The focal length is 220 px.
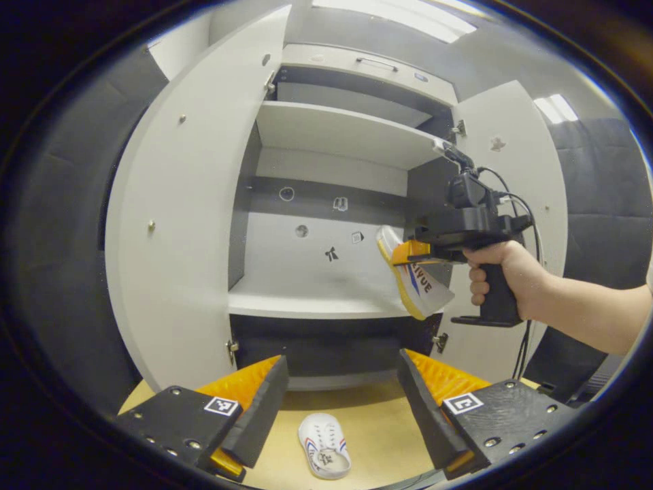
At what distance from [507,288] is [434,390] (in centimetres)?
15.2

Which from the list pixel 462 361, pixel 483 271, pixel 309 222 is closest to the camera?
pixel 483 271

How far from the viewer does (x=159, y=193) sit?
0.127 m

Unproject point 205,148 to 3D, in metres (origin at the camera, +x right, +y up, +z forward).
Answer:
(-0.133, 0.120, 0.188)

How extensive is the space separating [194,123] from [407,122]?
0.722 m

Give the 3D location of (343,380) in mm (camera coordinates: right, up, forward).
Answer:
(34, -350, 405)

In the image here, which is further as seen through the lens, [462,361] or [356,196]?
[356,196]

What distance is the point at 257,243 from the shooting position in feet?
1.920

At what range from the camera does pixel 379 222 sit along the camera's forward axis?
65.0cm

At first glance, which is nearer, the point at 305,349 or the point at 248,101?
the point at 248,101

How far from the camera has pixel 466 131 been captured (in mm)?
401

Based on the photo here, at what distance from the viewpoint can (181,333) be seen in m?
0.169

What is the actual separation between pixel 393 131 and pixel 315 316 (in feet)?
1.637

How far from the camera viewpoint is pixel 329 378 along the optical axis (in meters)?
0.413

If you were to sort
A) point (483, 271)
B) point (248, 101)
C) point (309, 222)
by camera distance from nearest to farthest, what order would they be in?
point (483, 271) < point (248, 101) < point (309, 222)

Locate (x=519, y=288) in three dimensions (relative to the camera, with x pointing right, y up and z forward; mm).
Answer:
(181, -46, 140)

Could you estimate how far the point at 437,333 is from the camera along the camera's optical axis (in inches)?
18.04

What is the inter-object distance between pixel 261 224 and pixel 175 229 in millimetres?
423

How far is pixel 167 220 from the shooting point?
0.147 metres

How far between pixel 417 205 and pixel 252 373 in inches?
25.09

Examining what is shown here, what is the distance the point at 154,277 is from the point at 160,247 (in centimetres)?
2.8

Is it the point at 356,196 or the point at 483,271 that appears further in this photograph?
the point at 356,196

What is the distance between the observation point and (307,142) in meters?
0.540
